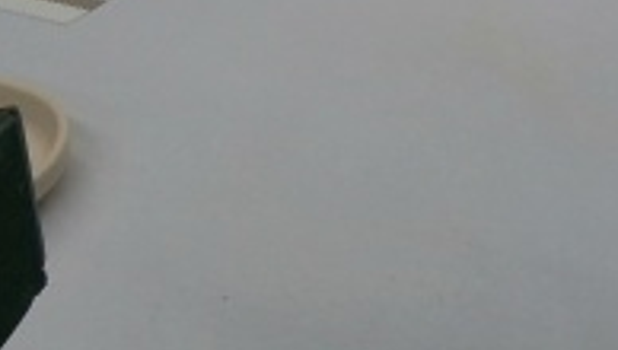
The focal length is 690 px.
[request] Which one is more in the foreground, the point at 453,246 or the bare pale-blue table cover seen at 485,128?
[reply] the point at 453,246
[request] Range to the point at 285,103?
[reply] ~9.5 inches
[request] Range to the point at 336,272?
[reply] ~7.1 inches
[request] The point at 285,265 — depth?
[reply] ~7.2 inches
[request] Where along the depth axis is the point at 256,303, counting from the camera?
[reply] ~6.8 inches
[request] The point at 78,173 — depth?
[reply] ~8.4 inches
